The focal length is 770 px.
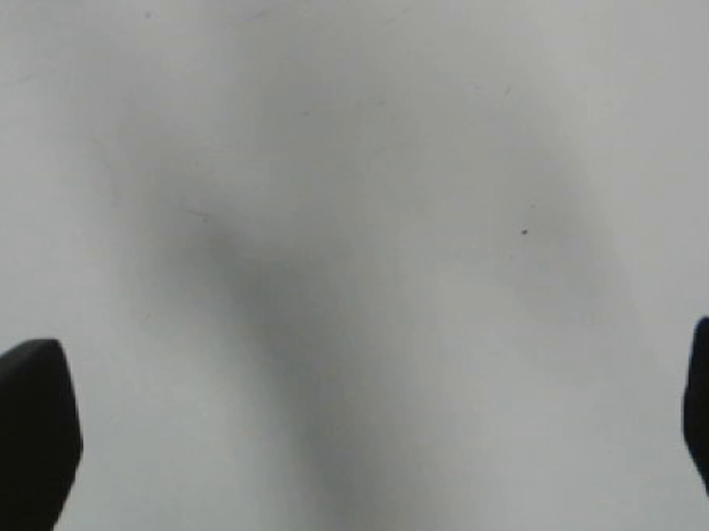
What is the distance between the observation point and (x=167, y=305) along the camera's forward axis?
285 millimetres

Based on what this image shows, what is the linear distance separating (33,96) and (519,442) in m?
0.219

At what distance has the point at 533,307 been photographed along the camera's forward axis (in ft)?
0.983

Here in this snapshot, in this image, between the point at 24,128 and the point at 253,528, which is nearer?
the point at 24,128

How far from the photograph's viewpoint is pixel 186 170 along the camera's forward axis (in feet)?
0.923

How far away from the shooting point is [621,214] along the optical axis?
30.0cm

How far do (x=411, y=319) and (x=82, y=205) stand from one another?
0.413 feet

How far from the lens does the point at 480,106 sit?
29.0 centimetres

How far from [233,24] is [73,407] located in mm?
188

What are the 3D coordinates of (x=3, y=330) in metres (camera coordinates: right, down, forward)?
(-0.122, 0.022, 0.280)

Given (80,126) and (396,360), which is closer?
(80,126)

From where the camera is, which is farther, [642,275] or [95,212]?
[642,275]

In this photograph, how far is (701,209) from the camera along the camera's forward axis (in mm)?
303

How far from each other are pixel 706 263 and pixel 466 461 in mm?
123

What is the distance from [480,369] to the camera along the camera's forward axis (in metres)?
0.300

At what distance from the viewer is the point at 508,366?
11.85 inches

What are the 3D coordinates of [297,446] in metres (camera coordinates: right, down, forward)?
(-0.021, 0.067, 0.295)

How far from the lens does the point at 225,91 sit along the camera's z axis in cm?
28.0

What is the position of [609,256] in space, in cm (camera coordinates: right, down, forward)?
(10.0, -0.3, 30.1)

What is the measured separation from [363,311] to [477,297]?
0.044 metres

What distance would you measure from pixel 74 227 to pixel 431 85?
13.9cm
